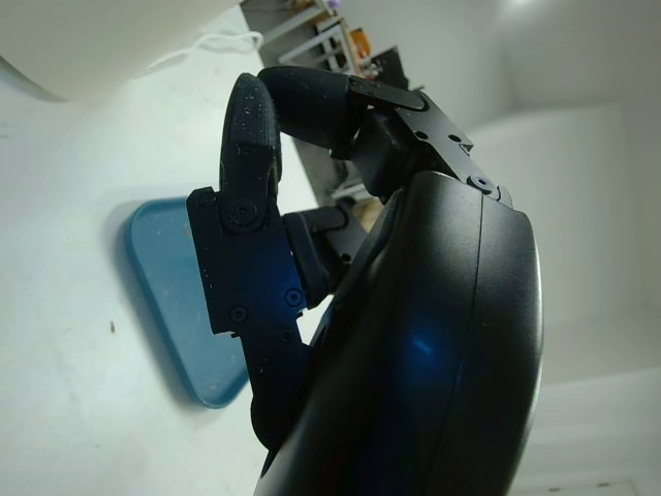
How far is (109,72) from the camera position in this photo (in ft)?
0.609

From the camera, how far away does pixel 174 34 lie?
175 mm
